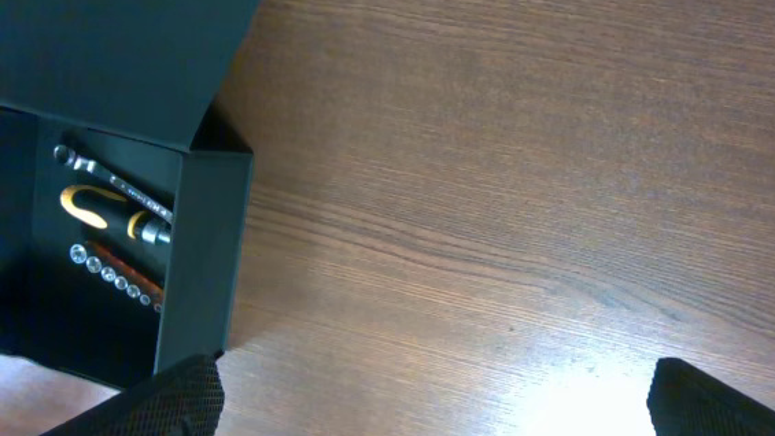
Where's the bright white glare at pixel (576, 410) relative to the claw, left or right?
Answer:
right
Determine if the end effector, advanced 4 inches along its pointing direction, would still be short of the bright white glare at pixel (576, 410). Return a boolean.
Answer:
true
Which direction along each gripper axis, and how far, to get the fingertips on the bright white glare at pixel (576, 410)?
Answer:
right by 4.5 inches, down by 8.7 inches, forward by 7.5 inches
